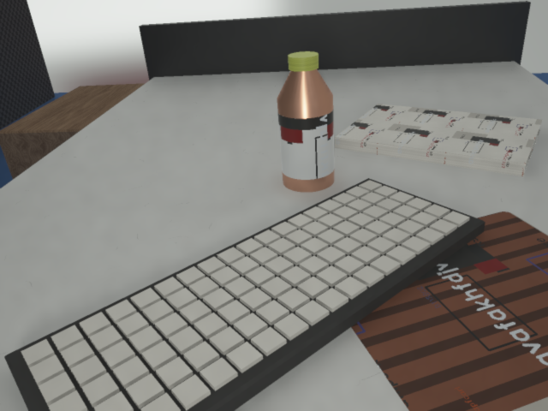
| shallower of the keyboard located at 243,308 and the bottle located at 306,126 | keyboard |
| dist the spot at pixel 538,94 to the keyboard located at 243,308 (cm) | 65.2 |
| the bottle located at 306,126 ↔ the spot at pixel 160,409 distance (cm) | 30.4 |
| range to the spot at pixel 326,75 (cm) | 95.5 |
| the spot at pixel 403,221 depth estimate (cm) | 41.9 |
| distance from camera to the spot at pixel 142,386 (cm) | 27.7 |
